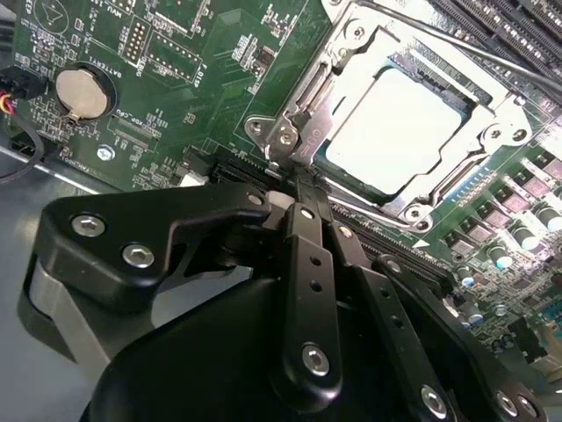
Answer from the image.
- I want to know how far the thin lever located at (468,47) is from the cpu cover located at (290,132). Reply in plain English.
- Straight-line distance, the thin lever located at (468,47) to the cpu cover located at (290,132): 7.1cm.
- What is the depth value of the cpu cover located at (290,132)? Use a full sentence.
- Looking through the camera, the cpu cover located at (290,132) is about 14.0cm away.
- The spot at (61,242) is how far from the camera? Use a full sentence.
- The depth of the spot at (61,242) is 6.5cm.
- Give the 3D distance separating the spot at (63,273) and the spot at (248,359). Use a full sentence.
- In the real scene, the spot at (63,273) and the spot at (248,359) are separated by 3.9cm, point to point.
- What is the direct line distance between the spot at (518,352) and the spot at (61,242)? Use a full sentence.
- The spot at (518,352) and the spot at (61,242) are 24.8cm apart.
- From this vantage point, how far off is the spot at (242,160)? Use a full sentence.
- Along the camera's viewing axis, the spot at (242,160) is 15.5cm out.
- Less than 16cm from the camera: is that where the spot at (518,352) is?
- No
